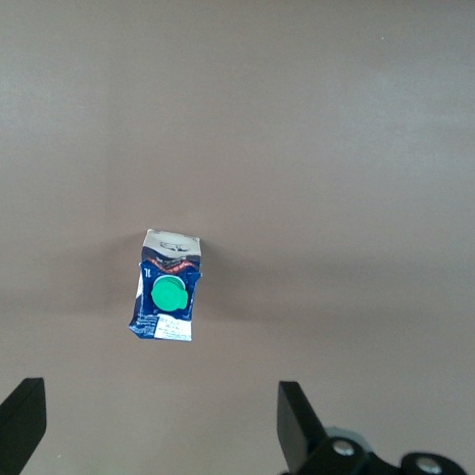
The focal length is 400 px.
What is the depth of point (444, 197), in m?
0.560
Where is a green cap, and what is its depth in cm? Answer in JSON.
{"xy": [170, 293], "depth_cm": 37.8}
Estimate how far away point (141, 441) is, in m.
0.636
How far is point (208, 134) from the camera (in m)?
0.535
